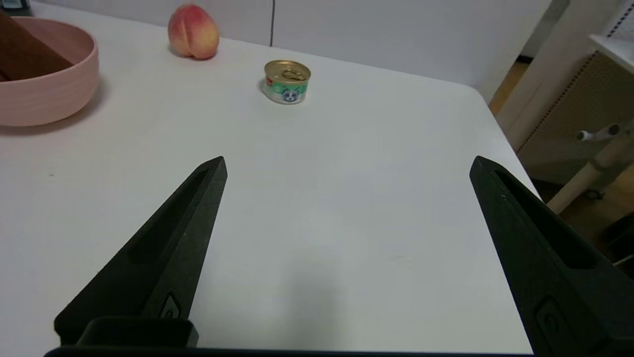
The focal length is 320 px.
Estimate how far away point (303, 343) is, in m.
0.24
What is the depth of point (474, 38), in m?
0.56
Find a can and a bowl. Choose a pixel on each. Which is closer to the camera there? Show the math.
Can: at (285, 87), depth ≈ 44.7 cm
Bowl: at (40, 99), depth ≈ 30.6 cm
Comparison: 30.6 < 44.7
Closer to the camera: bowl
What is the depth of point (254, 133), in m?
0.41
